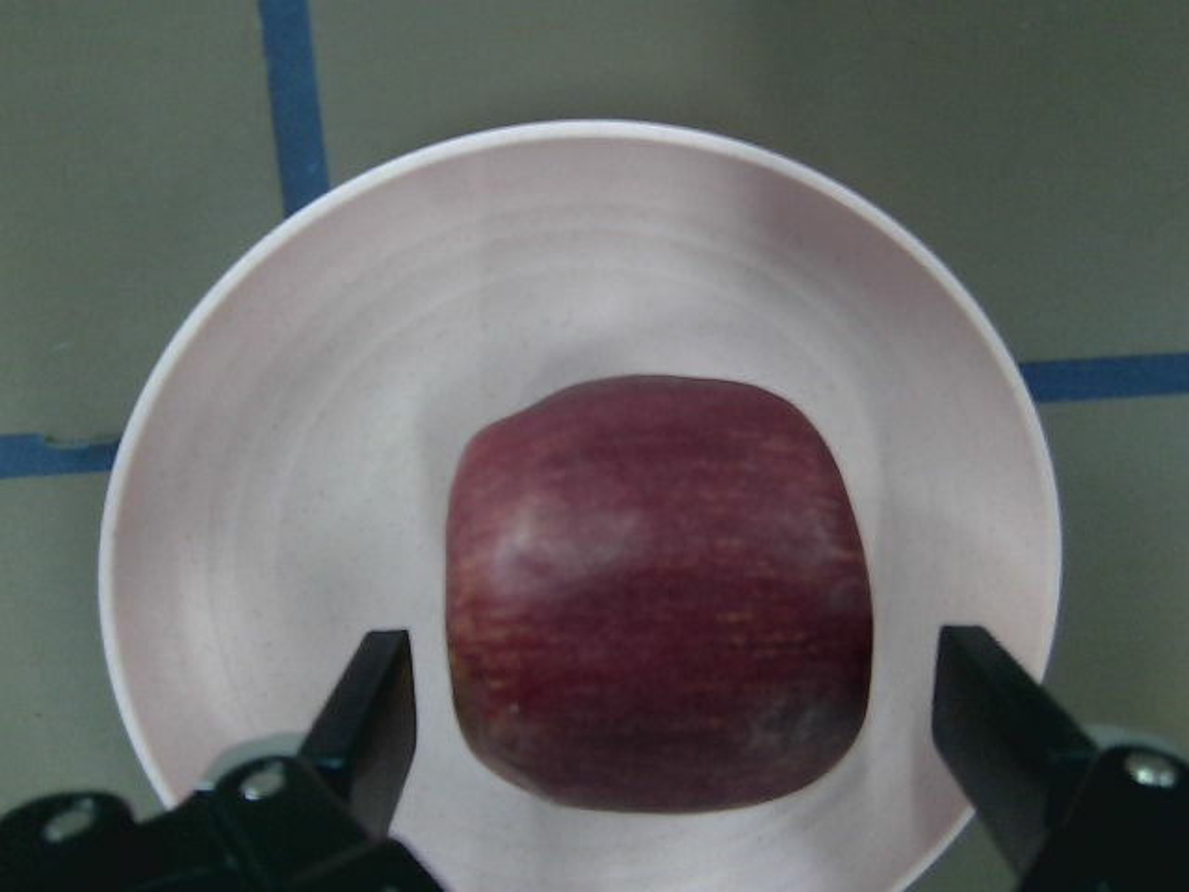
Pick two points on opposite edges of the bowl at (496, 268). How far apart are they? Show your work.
Real span ~ 19.0 cm
Opposite edges: (106, 506), (1056, 506)
Span in the image = 1056 - 106 = 950 px
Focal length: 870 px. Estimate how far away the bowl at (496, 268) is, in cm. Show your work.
Depth = focal length * real span / span in the image = 870 * 19.0 / 950 = 17.4 cm
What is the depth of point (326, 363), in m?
0.18
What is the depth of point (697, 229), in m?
0.17
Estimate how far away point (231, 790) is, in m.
0.10
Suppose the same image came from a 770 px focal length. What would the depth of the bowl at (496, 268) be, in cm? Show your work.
Depth = focal length * real span / span in the image = 770 * 19.0 / 950 = 15.4 cm
